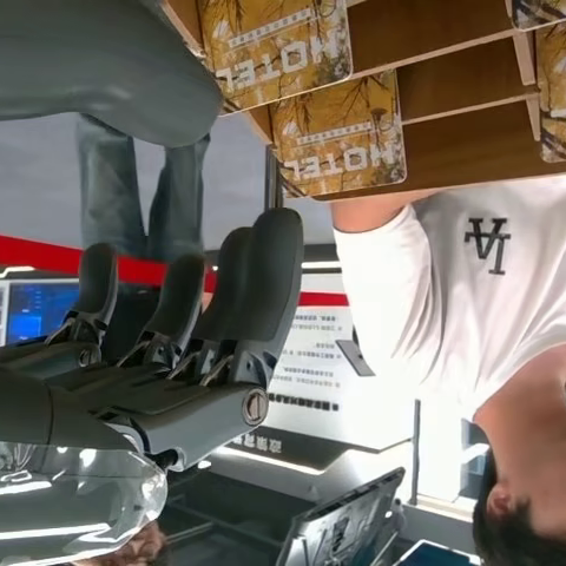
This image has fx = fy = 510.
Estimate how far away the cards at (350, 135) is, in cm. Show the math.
Actual span ≈ 5.1 cm
Opposite edges: (276, 148), (402, 126)
Apparent span = √((402 - 276)² + (148 - 126)²) = 128 px
Distance = focal length × actual span / apparent span = 510 × 5.1 / 128 = 20.3 cm
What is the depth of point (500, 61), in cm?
16.3
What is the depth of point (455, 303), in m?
0.702
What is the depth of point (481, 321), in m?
0.701
